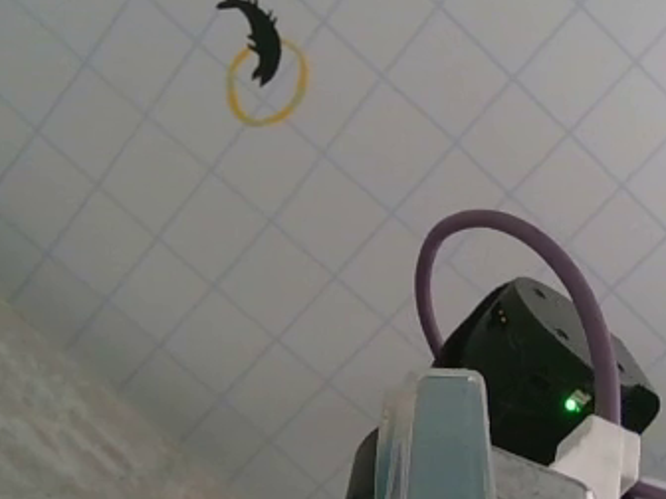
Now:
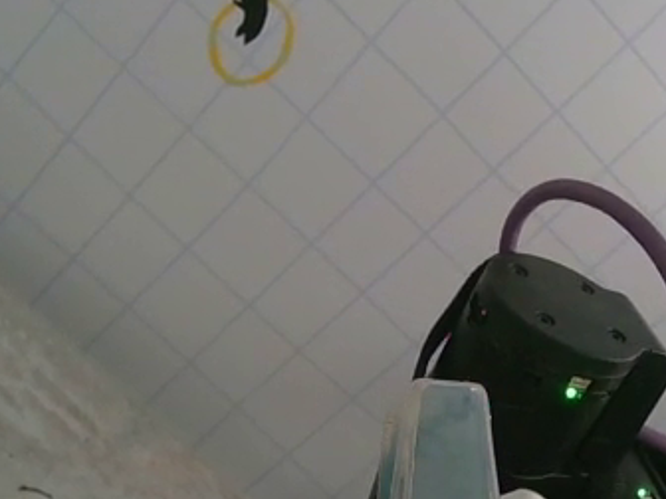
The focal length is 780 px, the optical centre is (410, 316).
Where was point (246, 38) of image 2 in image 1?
[262, 80]
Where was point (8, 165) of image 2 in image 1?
[41, 215]
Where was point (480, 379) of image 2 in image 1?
moved
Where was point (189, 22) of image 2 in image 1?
[206, 69]
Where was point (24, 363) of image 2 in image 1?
[60, 405]
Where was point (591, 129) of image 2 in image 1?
[604, 149]
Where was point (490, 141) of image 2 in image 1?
[504, 166]
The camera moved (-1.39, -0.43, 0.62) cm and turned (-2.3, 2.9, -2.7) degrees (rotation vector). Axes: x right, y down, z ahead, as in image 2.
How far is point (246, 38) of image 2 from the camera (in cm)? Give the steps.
In image 1: (262, 80)
Lens distortion: small
Corrected for the turn = (262, 80) rotated by (2.3, -2.9, 2.7) degrees = (231, 35)
Shift in x = 231 − 246 = -15 px
Pixels from centre = 231 − 410 = -179 px
Depth = (focal length × move right − pixels from centre × move ahead) / shift = (780 × (-1.39) − (-179) × 0.62) / (-15) = (-1084.2 − (-110.98)) / (-15) = -973.22 / (-15) = 64.9 cm
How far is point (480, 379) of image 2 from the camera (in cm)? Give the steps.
In image 1: it moved, so can't triangulate
Depth ≈ 24.0 cm
